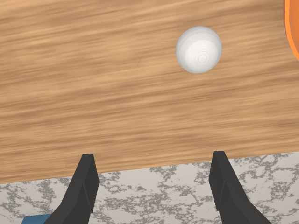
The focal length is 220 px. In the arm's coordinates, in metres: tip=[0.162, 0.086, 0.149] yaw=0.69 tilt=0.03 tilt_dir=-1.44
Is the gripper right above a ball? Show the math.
Ball: pixel (198, 49)
Where the gripper would land: (152, 63)
Error right in the image ≈ 0.039 m
Error up in the image ≈ 0.029 m
Image right, in the arm's axes = (cos(yaw), sin(yaw)) = (cos(0.69), sin(0.69)) = (0.771, 0.637)
Image up, in the arm's axes = (-sin(yaw), cos(yaw)) = (-0.637, 0.771)
Move = error right × image right + error up × image up = 0.039 × (0.771, 0.637) + 0.029 × (-0.637, 0.771) = (0.012, 0.047) m
Target = tip + move = (0.162, 0.086) + (0.012, 0.047) = (0.174, 0.133) m
Length of the move = √(0.012² + 0.047²) = 0.049 m
Lined up (within 0.02 m)? 0.049 ≥ 0.02, so no
